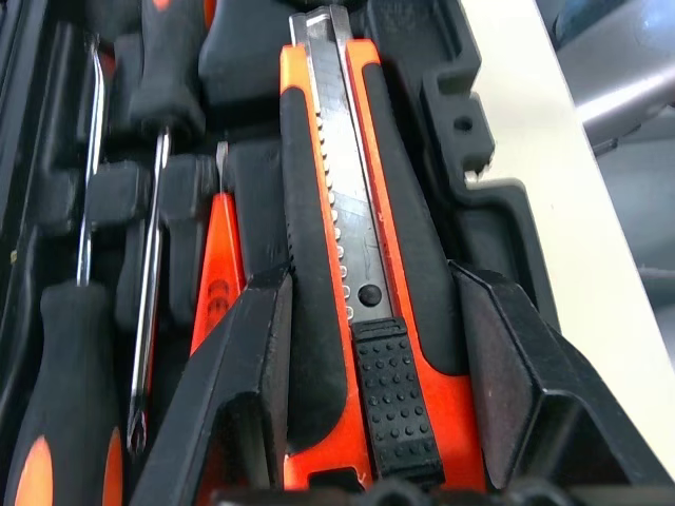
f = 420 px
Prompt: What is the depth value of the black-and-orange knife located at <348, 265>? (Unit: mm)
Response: approx. 105 mm

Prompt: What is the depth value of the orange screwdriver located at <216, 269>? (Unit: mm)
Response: approx. 111 mm

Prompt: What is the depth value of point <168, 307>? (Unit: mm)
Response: approx. 117 mm

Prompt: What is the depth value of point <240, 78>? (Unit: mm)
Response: approx. 134 mm

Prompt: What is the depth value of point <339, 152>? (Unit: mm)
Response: approx. 119 mm

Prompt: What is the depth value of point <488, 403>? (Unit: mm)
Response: approx. 77 mm

